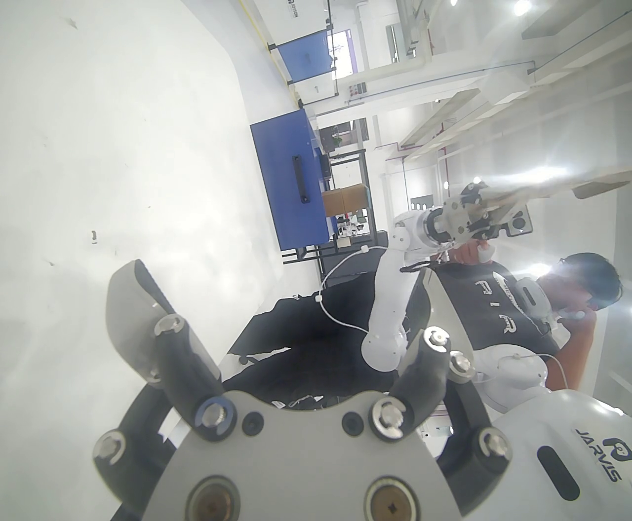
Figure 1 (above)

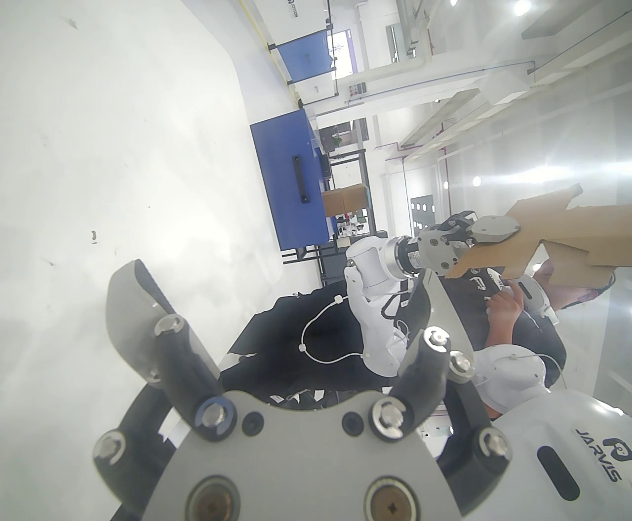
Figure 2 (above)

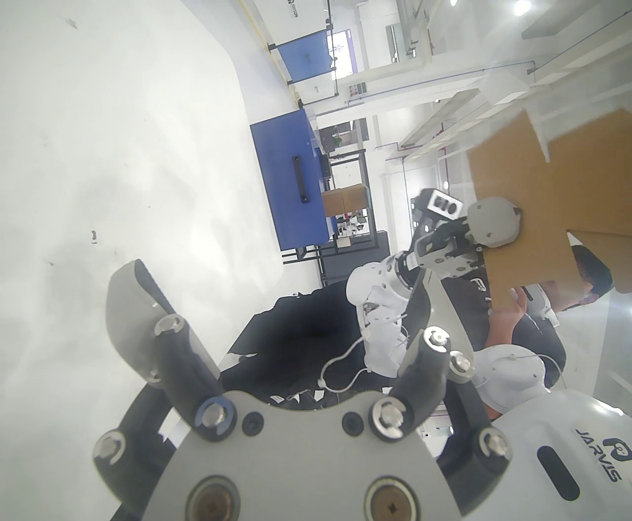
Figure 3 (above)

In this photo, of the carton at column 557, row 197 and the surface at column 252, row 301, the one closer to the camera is the carton at column 557, row 197.
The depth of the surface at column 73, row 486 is 14 centimetres.
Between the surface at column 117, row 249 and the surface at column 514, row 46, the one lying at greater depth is the surface at column 514, row 46.
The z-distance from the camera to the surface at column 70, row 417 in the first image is 15 centimetres.
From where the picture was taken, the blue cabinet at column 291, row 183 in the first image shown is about 70 centimetres away.
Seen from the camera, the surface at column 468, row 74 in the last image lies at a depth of 491 centimetres.
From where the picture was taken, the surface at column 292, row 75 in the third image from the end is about 457 centimetres away.
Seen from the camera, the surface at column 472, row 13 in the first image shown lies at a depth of 424 centimetres.
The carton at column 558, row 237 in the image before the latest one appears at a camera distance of 21 centimetres.
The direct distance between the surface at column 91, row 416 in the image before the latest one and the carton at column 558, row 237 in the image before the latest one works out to 43 centimetres.
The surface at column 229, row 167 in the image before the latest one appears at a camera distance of 48 centimetres.
